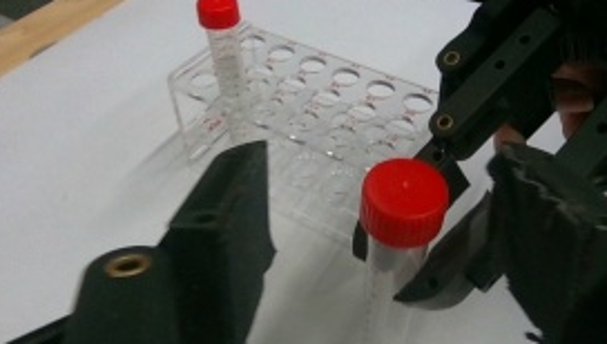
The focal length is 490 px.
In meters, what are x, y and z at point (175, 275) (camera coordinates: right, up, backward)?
(-0.020, -0.016, -0.078)

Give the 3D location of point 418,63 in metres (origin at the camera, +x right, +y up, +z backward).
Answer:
(0.102, 0.096, -0.420)

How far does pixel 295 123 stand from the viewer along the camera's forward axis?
0.888 feet

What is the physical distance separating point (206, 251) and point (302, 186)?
0.23 metres

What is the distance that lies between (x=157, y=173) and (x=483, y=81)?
25.1 centimetres

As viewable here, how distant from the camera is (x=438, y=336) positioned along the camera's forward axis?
0.26m

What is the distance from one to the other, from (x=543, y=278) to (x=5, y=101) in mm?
430

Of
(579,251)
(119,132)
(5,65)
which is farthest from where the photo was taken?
(5,65)

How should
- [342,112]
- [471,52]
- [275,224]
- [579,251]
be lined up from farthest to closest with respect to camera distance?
1. [275,224]
2. [342,112]
3. [471,52]
4. [579,251]

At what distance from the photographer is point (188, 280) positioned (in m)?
0.08

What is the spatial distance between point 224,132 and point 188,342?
0.25 m

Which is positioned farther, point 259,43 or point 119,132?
point 119,132

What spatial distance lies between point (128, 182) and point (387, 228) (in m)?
0.26

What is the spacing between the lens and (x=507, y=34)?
0.501 ft

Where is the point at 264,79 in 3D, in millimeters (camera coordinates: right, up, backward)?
(-23, 56, -296)

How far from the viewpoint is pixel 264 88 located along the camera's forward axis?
0.29 meters

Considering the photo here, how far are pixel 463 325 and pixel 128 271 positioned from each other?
0.23 m

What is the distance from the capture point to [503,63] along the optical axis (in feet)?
0.48

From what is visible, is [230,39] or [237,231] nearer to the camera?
[237,231]

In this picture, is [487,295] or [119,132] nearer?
[487,295]

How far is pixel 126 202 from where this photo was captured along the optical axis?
12.76 inches

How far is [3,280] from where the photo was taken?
0.944ft

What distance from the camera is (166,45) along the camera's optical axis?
44.8 centimetres
